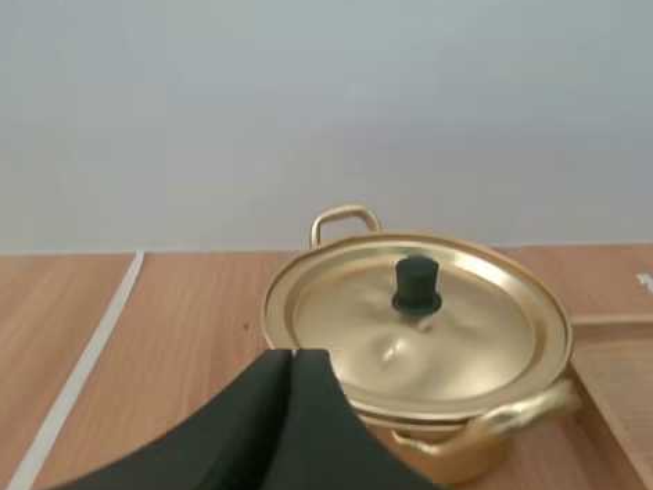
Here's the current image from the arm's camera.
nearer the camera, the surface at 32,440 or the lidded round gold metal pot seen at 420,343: The lidded round gold metal pot seen at 420,343.
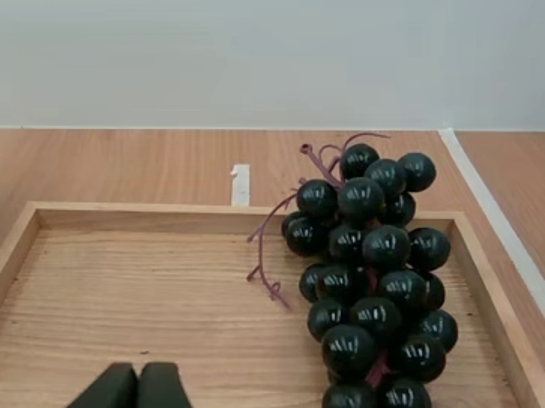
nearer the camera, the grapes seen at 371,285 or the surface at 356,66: The grapes seen at 371,285.
